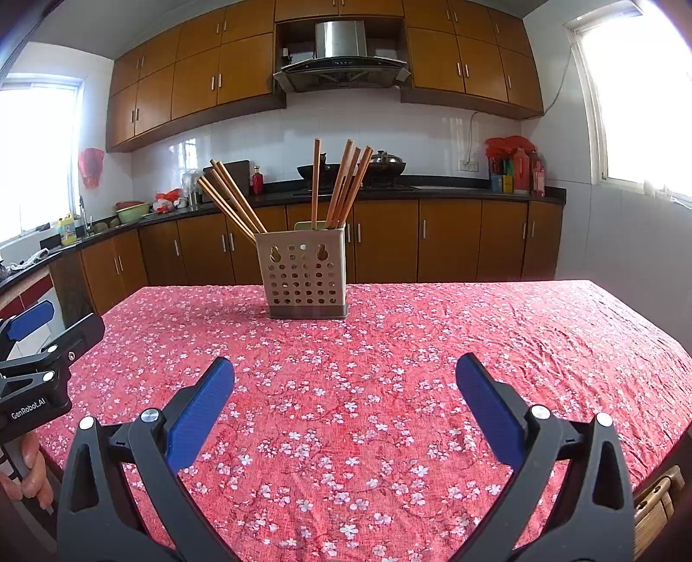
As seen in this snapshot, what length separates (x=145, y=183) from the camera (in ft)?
6.24

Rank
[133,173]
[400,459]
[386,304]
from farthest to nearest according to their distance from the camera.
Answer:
[133,173] > [386,304] > [400,459]

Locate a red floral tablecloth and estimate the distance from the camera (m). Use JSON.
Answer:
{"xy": [389, 389], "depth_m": 0.270}

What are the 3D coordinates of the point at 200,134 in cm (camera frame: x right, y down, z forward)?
(-124.0, -125.0, 178.4)

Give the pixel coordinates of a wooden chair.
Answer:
(657, 506)

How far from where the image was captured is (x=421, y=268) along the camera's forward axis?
160.0 centimetres

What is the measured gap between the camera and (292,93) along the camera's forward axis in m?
1.69

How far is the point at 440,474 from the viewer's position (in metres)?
0.17

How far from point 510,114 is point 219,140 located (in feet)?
7.99

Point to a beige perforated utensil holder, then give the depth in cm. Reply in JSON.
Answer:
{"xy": [302, 277], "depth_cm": 40.0}

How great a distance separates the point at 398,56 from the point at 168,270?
236.8 centimetres

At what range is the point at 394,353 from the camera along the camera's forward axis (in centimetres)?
33.2

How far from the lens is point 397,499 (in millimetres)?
150

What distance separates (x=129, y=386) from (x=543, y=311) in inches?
26.63

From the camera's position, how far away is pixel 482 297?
472 millimetres

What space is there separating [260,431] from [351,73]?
6.339 ft

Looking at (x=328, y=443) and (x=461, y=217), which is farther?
(x=461, y=217)

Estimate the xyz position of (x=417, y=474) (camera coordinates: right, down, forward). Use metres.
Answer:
(0.058, 0.157, 0.169)

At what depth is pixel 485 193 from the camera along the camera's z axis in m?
1.48

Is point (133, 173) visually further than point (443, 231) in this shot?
Yes
